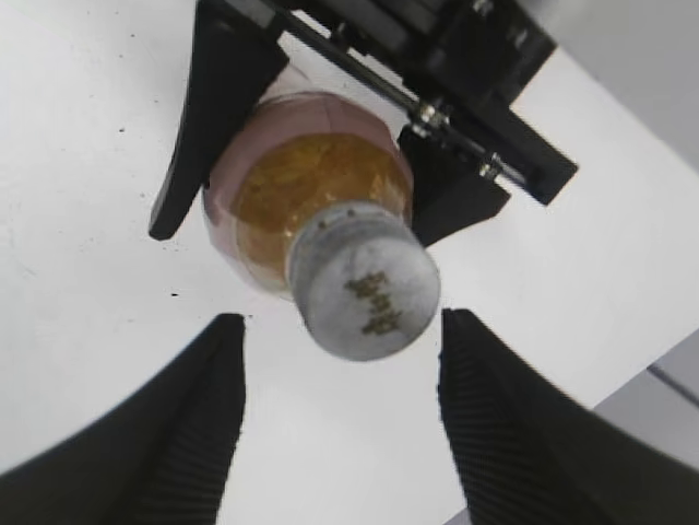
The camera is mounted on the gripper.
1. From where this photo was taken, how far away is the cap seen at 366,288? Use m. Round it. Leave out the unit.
0.10
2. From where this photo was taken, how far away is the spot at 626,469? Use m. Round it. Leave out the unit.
0.07
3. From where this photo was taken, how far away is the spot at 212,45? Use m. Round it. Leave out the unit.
0.12
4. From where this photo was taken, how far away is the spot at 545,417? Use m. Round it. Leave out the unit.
0.08
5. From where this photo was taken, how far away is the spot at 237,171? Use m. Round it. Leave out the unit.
0.13
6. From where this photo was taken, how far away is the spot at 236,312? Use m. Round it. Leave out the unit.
0.34
